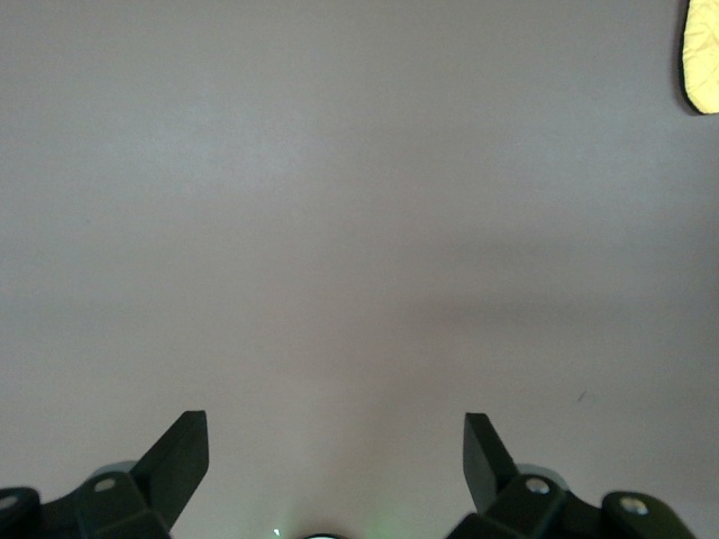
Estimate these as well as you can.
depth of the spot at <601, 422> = 64.9 centimeters
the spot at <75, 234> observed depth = 59.9 centimeters
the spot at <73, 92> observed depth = 56.3 centimeters
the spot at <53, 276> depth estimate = 61.1 centimeters
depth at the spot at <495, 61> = 55.2 centimeters
